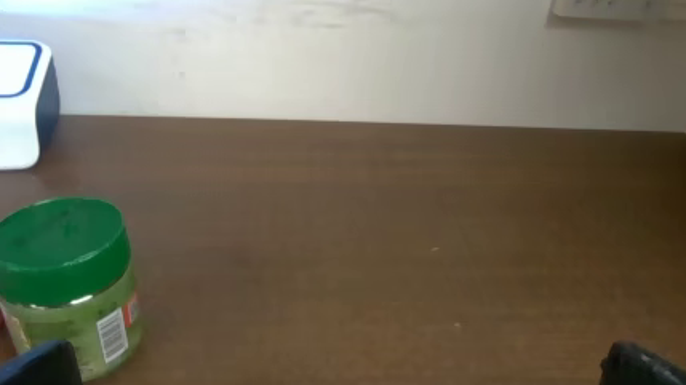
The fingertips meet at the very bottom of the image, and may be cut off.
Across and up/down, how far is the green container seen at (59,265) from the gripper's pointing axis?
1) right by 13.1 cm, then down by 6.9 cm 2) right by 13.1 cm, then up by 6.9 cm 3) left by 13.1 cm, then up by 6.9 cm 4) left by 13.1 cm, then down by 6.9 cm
4)

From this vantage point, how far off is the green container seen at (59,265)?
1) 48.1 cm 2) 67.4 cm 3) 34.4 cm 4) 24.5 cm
4)

